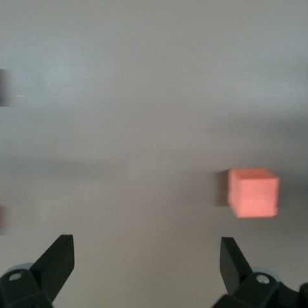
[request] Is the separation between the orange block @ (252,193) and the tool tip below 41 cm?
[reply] yep
